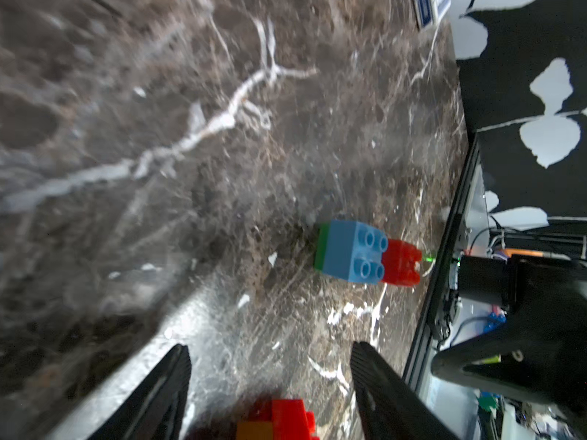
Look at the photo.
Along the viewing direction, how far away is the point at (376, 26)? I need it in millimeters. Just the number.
235
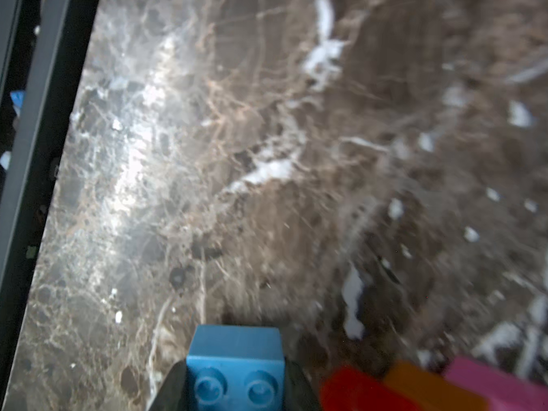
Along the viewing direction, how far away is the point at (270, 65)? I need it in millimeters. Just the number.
109
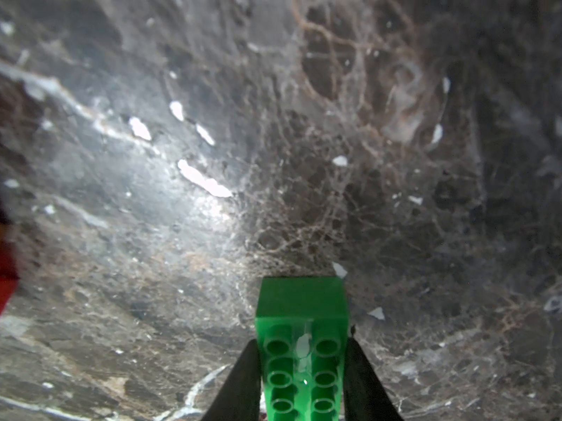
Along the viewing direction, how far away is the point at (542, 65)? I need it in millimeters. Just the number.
60
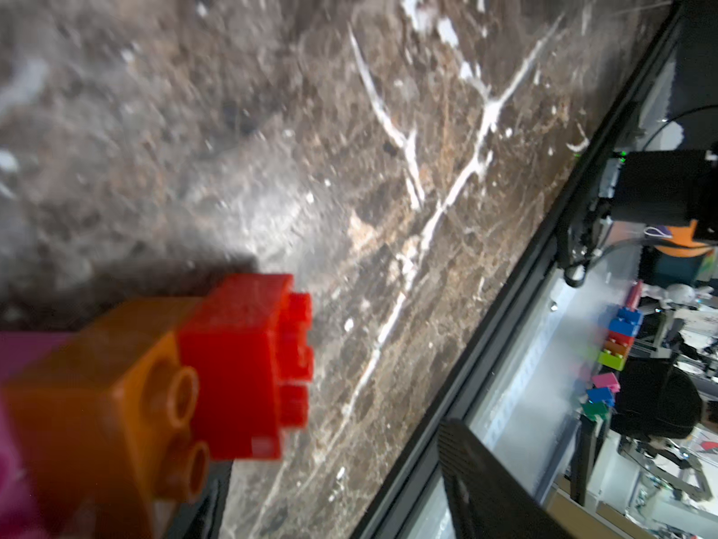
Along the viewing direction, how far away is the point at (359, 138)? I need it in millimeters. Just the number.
109
